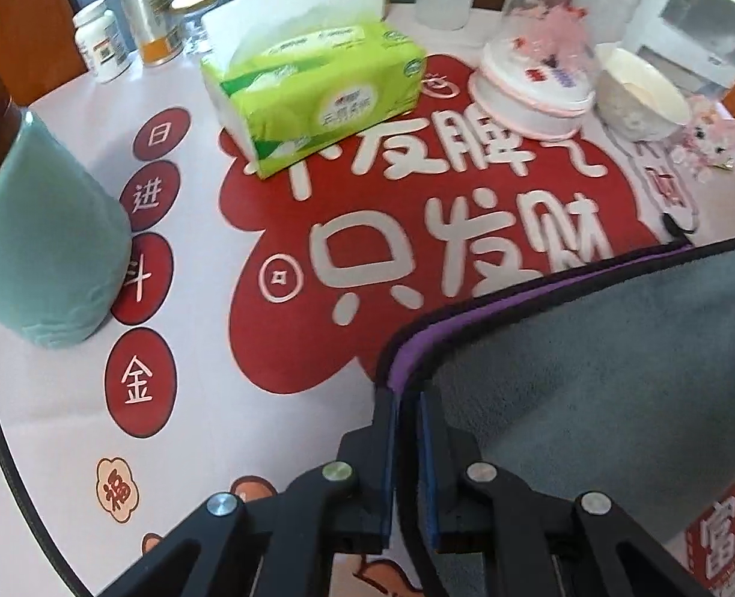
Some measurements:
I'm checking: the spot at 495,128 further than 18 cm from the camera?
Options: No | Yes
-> Yes
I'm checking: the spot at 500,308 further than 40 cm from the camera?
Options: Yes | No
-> No
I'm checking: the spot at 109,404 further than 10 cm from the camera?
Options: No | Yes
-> Yes
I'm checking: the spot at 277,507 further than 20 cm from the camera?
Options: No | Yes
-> No
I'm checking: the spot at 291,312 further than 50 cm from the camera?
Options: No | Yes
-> No
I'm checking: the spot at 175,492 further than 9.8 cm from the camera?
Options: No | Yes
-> Yes
